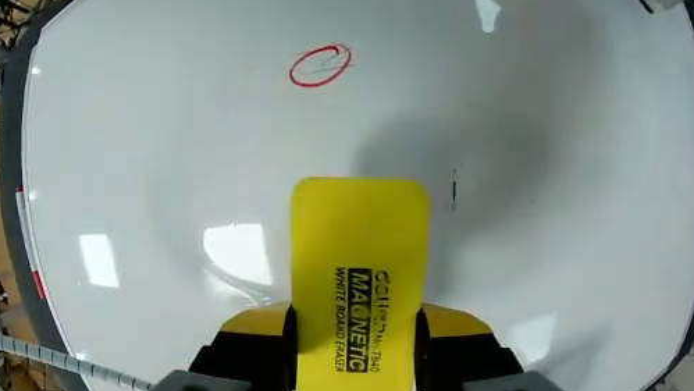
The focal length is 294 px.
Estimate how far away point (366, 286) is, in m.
0.09
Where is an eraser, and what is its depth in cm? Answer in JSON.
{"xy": [360, 300], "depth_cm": 9.0}
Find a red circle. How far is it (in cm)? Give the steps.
Position in the image: (319, 65)
Edges: (289, 79), (352, 54)
Apparent size = sqrt((352 - 289)^2 + (79 - 54)^2) = 68 px
Physical size: about 3.9 cm
Distance = focal length * physical size / apparent size = 294 * 3.9 / 68 = 16.9 cm
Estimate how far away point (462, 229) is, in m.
0.17
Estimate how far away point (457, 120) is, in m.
0.16
